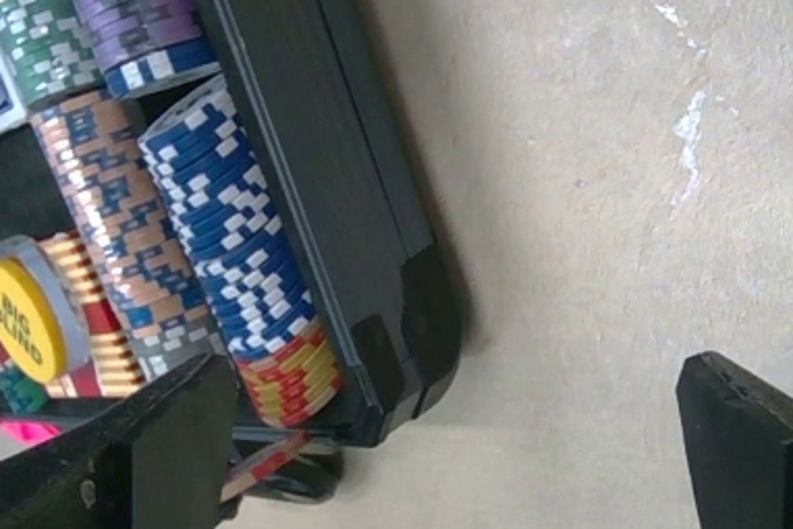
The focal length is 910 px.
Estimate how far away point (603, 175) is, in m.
0.238
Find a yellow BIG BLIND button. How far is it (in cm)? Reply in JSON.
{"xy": [23, 314], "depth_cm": 32.9}
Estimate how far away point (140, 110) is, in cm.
27.0
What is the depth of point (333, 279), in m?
0.244
